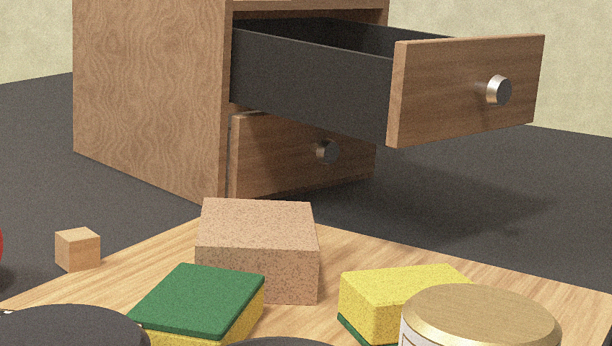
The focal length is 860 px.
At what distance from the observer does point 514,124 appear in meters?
0.820

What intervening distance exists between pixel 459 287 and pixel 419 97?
30.1 centimetres

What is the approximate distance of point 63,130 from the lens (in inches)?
45.30

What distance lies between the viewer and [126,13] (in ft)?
3.024

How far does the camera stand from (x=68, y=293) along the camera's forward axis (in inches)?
25.62

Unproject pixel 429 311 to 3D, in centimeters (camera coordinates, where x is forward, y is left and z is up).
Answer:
(39.9, -5.7, -6.4)

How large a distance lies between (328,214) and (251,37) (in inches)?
7.86

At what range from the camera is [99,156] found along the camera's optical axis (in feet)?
3.291

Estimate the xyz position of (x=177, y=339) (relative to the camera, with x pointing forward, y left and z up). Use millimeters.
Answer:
(543, 81, -105)

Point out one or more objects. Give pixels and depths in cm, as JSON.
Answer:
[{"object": "block", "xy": [77, 249], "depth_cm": 68.6}, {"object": "sponge", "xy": [200, 306], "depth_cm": 57.1}, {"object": "box", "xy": [263, 245], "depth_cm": 64.8}]

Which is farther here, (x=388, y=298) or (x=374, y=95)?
(x=374, y=95)

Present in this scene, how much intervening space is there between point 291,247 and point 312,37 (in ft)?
1.345

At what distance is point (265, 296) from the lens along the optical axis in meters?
0.654

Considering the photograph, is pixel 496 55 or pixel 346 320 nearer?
pixel 346 320

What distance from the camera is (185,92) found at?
867 millimetres

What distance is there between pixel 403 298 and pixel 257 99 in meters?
0.296

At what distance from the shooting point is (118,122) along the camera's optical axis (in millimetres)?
964
